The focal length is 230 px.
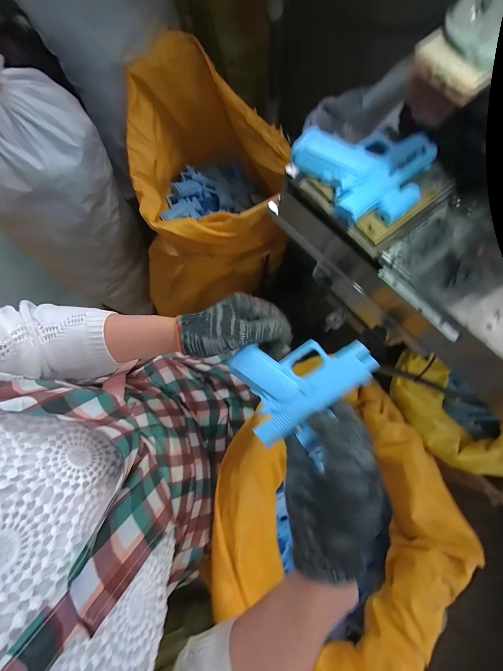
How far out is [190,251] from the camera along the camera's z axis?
55.9 cm

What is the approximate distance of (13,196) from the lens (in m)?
0.555

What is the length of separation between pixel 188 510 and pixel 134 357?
9.01 inches

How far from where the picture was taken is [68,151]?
0.562 m

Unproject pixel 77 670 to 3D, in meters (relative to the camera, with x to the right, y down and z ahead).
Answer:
(-0.107, 0.205, 0.144)

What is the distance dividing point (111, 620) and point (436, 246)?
0.434m

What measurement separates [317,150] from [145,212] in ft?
1.630

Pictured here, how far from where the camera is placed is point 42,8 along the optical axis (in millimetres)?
656

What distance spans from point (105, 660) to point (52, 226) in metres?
0.826

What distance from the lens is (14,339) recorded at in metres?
0.251

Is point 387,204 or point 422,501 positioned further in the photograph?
point 422,501

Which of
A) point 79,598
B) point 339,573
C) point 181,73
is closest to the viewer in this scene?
point 79,598

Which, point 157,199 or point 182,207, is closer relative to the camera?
point 157,199

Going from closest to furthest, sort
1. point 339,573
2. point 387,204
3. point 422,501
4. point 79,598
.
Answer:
point 79,598 → point 339,573 → point 387,204 → point 422,501

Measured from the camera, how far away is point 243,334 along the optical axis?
0.829 feet

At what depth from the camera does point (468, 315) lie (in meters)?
0.233

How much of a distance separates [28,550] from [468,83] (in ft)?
1.366

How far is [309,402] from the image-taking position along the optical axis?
9.35 inches

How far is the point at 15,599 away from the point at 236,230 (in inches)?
19.48

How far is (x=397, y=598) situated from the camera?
36.1 centimetres

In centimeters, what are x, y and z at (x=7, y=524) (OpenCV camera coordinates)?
(-15.5, 12.0, 14.9)

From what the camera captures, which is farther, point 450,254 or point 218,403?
point 218,403

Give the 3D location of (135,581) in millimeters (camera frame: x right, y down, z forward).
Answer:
(-97, 205, 196)
